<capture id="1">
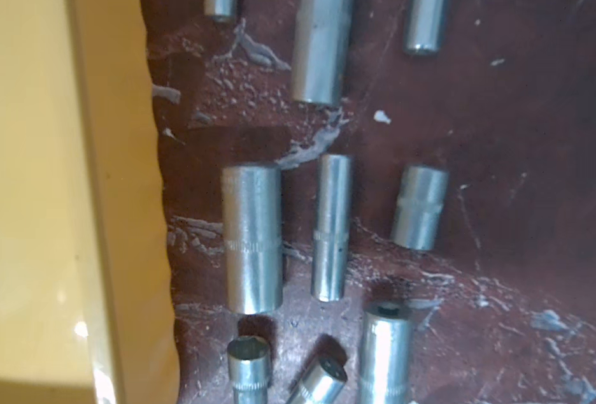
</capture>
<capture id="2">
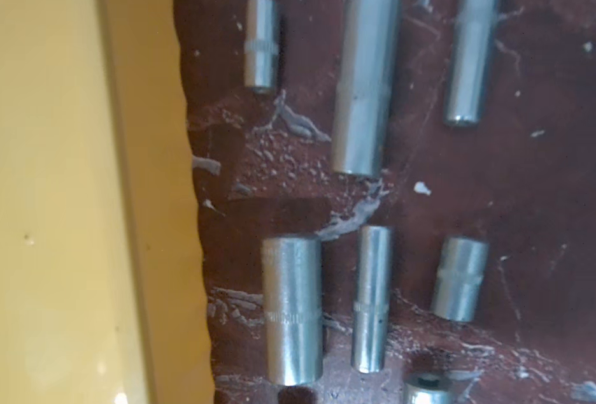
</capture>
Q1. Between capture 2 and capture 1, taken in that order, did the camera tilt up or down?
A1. Down.

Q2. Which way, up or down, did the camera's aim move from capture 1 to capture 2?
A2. Up.

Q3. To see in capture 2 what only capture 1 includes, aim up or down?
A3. Down.

